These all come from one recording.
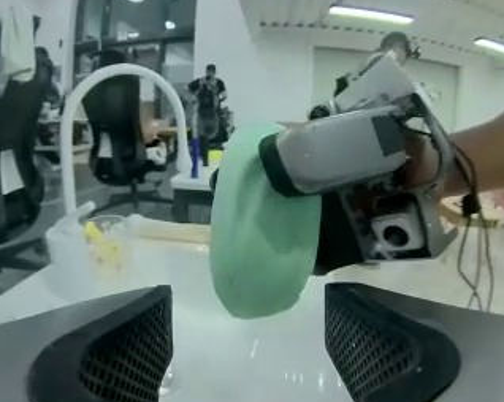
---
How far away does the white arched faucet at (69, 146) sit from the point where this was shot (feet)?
0.9

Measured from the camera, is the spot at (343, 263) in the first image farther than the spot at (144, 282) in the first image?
No.

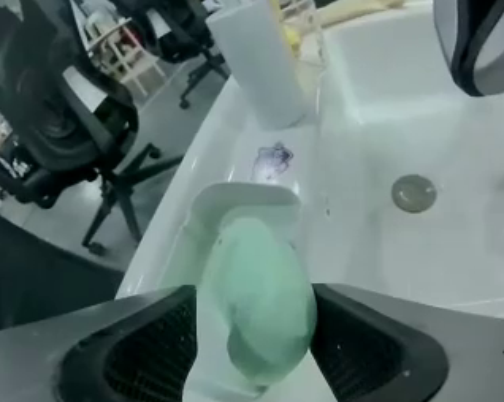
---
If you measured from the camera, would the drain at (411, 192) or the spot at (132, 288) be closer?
spot at (132, 288)

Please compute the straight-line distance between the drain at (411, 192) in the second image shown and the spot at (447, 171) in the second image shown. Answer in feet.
0.2

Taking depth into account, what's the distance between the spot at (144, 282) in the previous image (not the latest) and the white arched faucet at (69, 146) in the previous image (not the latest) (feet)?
1.0

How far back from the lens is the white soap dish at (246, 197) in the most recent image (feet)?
0.6

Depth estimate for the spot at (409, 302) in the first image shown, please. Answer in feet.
0.2

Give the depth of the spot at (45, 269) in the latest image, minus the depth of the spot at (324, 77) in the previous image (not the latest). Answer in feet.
-12.8

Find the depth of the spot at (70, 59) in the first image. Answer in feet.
13.7

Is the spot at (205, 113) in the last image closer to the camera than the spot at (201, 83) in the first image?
Yes.

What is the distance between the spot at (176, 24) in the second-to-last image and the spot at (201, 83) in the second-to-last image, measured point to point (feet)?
7.6

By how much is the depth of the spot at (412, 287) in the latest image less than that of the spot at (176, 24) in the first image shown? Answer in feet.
12.6

